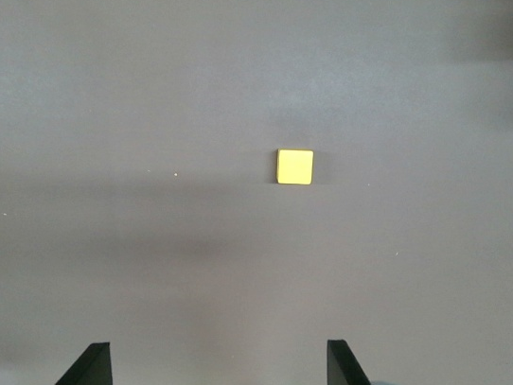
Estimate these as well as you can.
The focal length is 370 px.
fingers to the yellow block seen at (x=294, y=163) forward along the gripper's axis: 39.2 cm.
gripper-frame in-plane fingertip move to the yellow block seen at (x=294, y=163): 9.0 cm to the right, then 9.1 cm up.
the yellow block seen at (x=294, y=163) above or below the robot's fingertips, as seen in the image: Above.
